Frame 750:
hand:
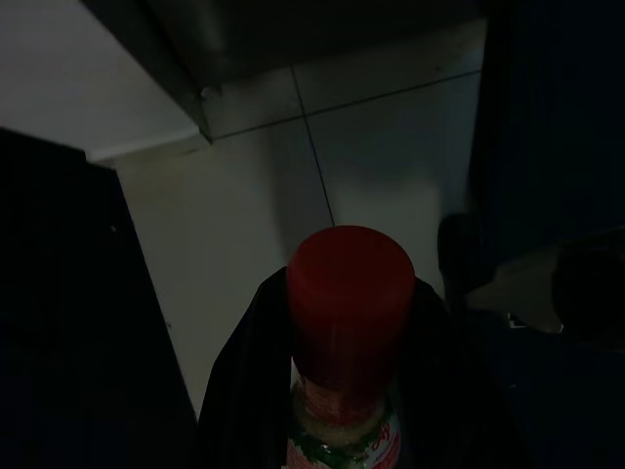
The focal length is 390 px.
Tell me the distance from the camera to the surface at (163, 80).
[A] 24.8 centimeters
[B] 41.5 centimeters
[B]
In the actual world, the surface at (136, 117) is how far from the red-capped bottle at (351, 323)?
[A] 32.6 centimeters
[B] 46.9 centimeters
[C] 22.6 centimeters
[B]
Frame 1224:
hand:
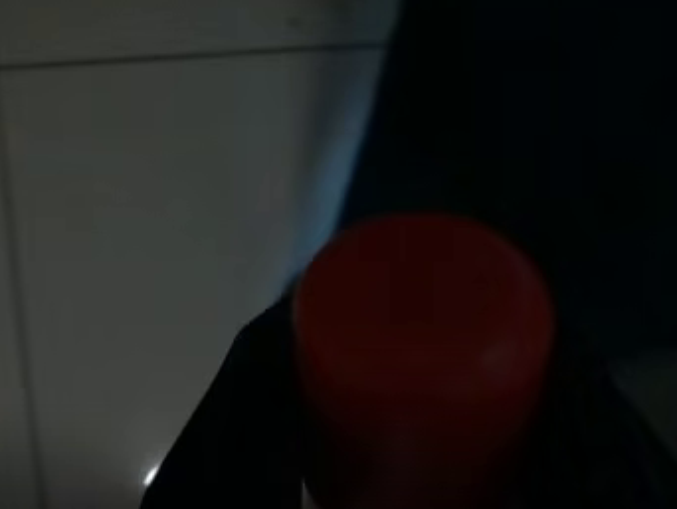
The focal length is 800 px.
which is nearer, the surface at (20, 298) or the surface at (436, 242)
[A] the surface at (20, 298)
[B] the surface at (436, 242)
[B]
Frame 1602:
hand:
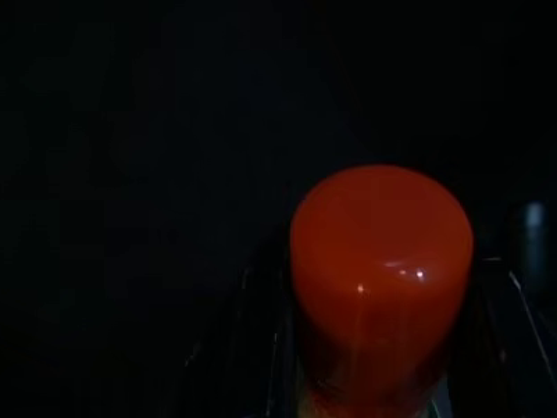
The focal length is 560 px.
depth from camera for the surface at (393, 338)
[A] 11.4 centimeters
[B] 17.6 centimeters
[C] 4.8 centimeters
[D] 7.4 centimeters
[D]
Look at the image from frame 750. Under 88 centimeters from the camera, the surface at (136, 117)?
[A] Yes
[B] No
[A]
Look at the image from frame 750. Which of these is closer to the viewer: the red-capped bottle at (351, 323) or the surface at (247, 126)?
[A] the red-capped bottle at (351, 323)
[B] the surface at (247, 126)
[A]
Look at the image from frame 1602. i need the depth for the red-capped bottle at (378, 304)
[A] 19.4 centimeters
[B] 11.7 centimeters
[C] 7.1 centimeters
[C]
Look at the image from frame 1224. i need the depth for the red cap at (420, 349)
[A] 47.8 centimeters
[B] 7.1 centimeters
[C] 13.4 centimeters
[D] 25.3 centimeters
[B]
